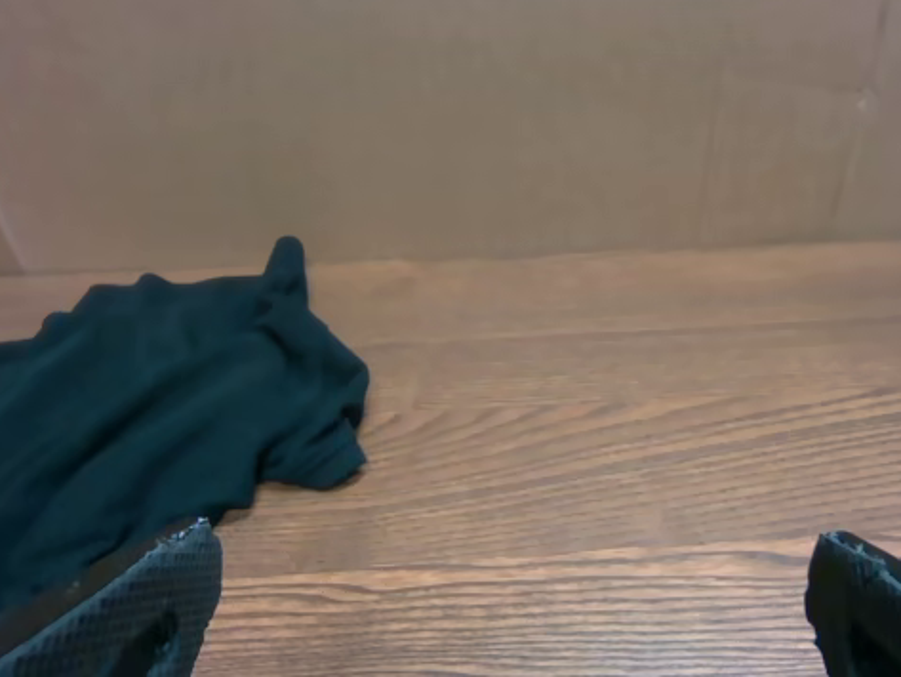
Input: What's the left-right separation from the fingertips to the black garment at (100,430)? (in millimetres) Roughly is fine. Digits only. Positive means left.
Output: 228
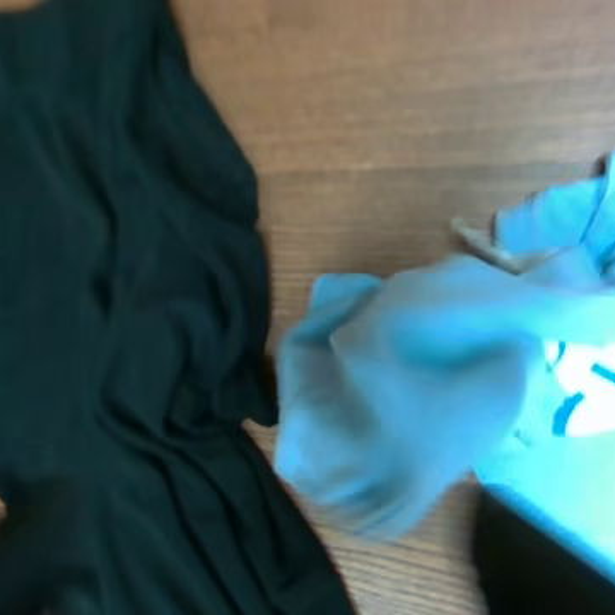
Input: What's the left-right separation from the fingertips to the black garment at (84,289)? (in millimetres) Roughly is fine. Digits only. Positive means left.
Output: 122
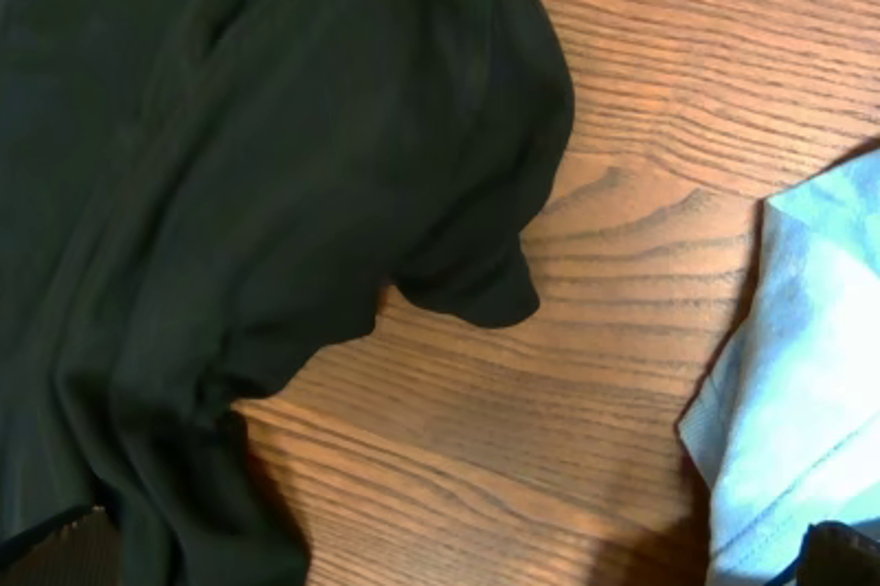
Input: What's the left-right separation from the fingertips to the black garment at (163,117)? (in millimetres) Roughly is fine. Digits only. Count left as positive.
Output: 103
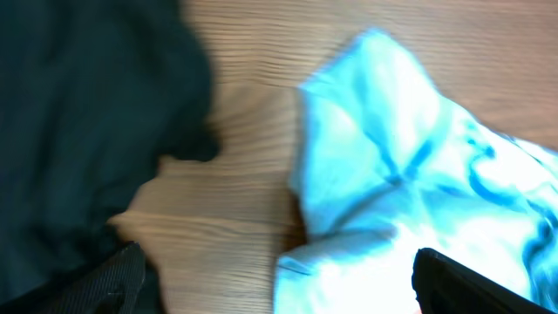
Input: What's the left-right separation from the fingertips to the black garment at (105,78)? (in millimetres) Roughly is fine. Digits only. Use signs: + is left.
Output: 136
